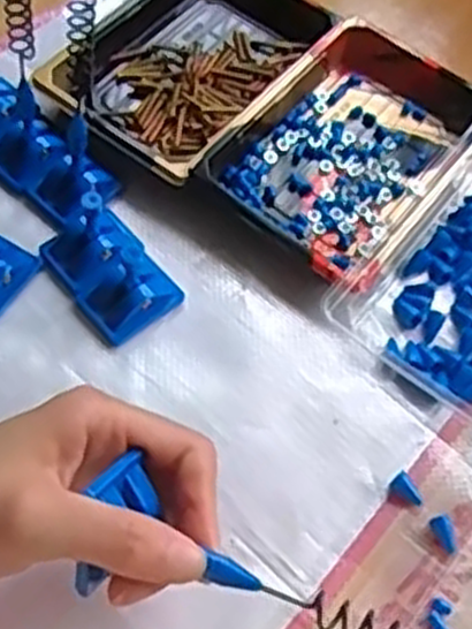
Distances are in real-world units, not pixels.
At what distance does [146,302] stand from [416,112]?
209 mm

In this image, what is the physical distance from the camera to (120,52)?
21.30 inches

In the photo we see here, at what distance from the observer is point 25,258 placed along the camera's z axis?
45.7 centimetres

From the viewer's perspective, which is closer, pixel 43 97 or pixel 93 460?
pixel 93 460

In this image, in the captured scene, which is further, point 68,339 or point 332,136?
point 332,136

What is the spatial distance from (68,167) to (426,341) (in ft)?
0.670

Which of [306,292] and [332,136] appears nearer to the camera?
[306,292]

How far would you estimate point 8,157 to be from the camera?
0.488 metres

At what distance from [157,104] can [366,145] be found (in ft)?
0.399

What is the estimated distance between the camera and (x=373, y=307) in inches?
18.64

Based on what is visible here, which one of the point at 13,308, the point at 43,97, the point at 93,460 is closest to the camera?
the point at 93,460

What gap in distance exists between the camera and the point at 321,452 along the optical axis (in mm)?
428

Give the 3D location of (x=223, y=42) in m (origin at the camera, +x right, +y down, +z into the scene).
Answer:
(-0.007, -0.166, 0.551)

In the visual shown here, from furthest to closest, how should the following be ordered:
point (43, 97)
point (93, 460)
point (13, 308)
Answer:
point (43, 97)
point (13, 308)
point (93, 460)

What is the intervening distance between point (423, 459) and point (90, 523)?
191mm

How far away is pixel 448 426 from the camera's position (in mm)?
443

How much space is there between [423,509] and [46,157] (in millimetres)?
257

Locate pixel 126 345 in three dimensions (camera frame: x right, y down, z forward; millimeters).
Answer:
(-54, 14, 450)

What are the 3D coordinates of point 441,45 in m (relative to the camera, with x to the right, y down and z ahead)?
(0.131, -0.173, 0.586)

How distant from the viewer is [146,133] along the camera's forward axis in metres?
0.513

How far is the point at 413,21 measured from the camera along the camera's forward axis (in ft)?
1.938

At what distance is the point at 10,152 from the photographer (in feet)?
1.600

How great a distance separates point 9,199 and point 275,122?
0.504 feet
